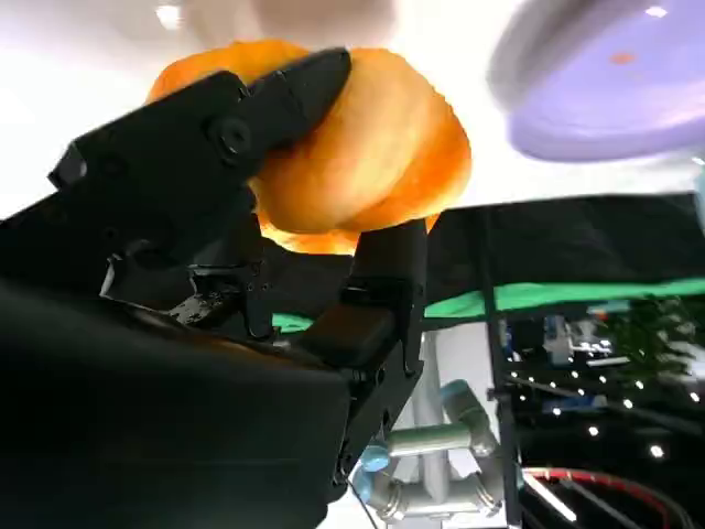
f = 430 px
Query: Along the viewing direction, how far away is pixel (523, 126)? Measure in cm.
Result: 24 cm
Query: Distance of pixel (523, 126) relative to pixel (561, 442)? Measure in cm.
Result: 517 cm
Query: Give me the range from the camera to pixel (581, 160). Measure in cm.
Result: 28 cm
